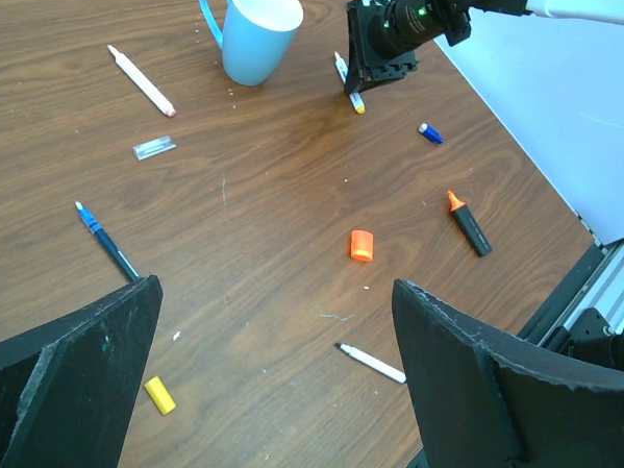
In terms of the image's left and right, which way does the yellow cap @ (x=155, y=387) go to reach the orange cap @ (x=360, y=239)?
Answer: right
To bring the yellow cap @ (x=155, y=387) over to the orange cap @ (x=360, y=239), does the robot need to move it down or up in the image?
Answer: up
